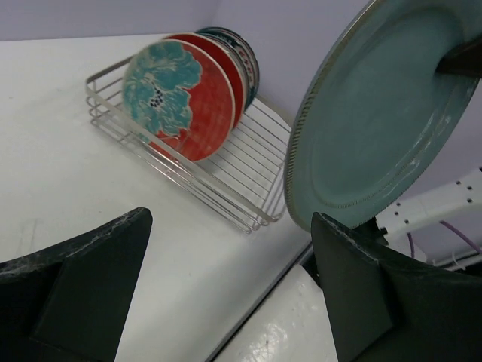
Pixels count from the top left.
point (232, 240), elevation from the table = 0.0 centimeters
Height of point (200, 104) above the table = 13.8 centimeters
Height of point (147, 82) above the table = 11.6 centimeters
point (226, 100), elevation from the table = 17.7 centimeters
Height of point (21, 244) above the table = 0.0 centimeters
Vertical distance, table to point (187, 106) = 11.9 centimeters
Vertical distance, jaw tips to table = 34.9 centimeters
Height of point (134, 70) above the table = 12.4 centimeters
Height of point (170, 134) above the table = 5.6 centimeters
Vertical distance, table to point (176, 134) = 6.2 centimeters
